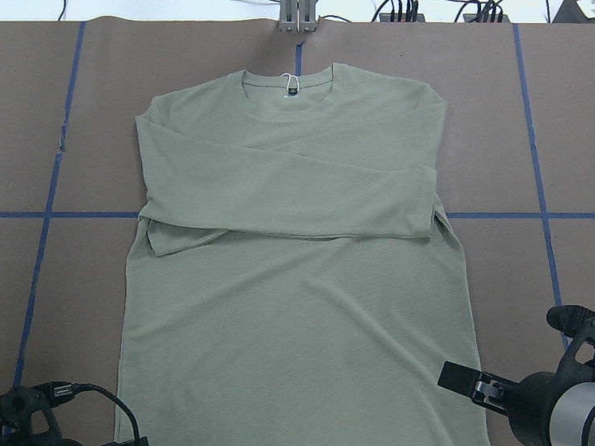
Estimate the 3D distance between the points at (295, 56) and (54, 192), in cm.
48.4
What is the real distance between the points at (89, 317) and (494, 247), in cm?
63.4
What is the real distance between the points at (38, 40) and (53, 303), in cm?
52.6
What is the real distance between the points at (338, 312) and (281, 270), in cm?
10.9
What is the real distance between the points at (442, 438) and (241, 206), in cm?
45.7
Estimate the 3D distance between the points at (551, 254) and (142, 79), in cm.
75.8
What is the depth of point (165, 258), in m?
0.86
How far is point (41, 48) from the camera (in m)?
1.02
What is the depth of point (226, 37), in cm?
102.7
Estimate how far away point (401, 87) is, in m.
0.98
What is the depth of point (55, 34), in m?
1.02
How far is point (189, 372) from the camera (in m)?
0.80
